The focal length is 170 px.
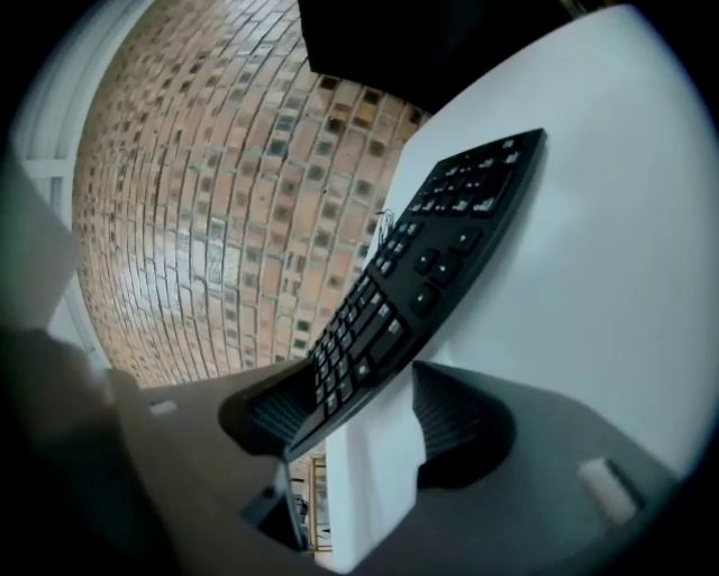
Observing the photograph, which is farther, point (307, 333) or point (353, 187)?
point (307, 333)

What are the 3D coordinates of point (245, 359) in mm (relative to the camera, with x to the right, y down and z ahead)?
(-431, 282, 526)

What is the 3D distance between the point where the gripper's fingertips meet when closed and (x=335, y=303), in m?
0.393

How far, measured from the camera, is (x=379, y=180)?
0.388m

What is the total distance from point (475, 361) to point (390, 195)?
38.6cm

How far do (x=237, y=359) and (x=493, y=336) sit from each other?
744mm

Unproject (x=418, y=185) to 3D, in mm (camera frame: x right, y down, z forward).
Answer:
(92, -160, 246)

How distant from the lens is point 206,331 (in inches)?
18.31

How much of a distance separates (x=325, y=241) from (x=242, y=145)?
13.30 inches

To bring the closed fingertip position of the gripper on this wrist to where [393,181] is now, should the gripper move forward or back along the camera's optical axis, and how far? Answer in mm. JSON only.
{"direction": "forward", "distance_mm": 274}

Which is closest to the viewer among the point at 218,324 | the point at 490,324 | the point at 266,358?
the point at 490,324

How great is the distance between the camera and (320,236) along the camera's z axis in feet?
1.379

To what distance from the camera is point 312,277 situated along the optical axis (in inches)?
17.94

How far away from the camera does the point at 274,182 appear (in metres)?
0.354

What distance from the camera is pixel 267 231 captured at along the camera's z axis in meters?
0.394

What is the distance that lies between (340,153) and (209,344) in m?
0.761

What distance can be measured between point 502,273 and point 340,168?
0.410 metres

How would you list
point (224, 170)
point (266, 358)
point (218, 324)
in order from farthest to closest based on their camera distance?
point (266, 358) > point (218, 324) > point (224, 170)

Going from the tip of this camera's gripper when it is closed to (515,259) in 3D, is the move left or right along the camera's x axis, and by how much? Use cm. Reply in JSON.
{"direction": "right", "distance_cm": 11.2}

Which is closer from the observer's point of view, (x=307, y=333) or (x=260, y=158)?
(x=260, y=158)

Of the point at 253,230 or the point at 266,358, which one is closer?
the point at 253,230

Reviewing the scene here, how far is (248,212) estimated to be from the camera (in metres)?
0.368

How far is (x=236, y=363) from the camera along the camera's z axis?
1.738ft

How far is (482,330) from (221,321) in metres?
0.660

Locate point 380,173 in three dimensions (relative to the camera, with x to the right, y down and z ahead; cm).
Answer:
(4.6, -27.5, 38.2)

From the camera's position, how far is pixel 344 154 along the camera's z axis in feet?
1.161

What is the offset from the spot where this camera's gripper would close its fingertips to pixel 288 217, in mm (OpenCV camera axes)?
(-178, -218, 284)
